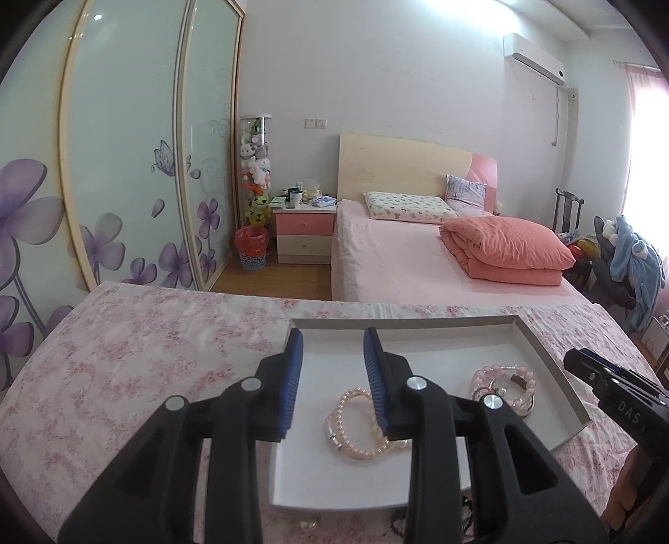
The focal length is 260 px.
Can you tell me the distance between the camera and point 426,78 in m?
1.633

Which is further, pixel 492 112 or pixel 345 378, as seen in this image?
pixel 492 112

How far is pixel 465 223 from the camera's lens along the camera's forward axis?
1.227 meters

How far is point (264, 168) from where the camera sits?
6.108ft

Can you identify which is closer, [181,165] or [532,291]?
[532,291]

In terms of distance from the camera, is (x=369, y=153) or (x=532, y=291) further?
(x=369, y=153)

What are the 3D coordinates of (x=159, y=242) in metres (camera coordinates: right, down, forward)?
(-0.891, -0.156, 1.094)

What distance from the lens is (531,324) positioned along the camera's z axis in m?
0.339

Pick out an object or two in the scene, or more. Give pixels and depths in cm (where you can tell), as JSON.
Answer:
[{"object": "bed", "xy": [418, 259], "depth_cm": 124.2}, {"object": "pink nightstand", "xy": [305, 234], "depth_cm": 193.6}, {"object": "pink bead bracelet", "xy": [506, 387]}, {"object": "shallow white tray", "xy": [543, 355], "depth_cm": 24.2}, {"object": "pale pink pearl bracelet", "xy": [355, 435]}, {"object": "pink floral cloth", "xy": [146, 355], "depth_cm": 25.1}]

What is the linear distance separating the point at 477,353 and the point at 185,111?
5.257ft

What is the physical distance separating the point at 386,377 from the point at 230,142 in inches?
87.71

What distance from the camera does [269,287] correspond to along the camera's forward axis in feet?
5.761

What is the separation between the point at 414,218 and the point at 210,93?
1.688 metres

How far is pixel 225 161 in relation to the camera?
177.8cm

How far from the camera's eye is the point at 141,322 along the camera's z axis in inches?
11.91

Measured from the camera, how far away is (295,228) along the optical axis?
6.275 ft

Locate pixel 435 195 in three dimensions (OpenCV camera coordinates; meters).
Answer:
(0.895, -0.680, 2.060)

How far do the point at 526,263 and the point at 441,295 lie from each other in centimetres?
51.0
